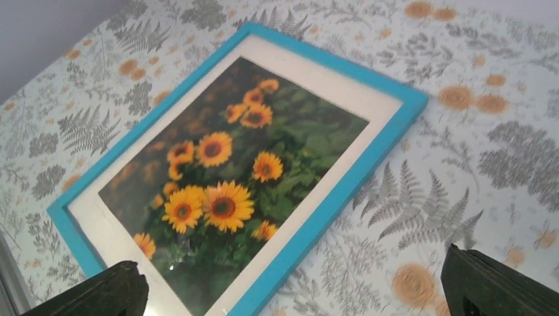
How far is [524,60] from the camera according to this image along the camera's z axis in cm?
38.9

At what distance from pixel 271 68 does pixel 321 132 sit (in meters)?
0.15

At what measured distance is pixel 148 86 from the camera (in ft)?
1.86

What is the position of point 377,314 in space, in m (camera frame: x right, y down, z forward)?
(0.096, 0.152, 0.295)

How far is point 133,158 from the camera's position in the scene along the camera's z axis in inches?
18.61

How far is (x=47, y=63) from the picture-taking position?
2.392 feet

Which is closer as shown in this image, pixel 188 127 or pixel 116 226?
pixel 116 226

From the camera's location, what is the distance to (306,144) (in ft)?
1.32

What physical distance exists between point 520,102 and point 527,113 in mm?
17

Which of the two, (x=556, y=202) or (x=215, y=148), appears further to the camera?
(x=215, y=148)

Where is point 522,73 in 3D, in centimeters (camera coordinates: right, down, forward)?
(30.3, -10.6, 38.1)

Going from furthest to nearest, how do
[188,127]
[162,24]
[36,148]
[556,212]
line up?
[162,24], [36,148], [188,127], [556,212]

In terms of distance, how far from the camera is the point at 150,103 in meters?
0.54

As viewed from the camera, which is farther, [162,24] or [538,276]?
[162,24]

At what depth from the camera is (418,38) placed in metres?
0.45

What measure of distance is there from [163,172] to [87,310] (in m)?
0.39

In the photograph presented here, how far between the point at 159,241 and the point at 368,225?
25.3cm

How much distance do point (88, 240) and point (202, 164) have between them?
7.22 inches

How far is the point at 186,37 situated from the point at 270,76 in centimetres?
23.5

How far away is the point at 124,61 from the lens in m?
0.62

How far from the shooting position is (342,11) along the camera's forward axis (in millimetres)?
528

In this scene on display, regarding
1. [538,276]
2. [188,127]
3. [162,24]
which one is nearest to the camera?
[538,276]

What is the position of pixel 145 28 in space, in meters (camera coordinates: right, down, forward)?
(-0.281, -0.273, 0.668)
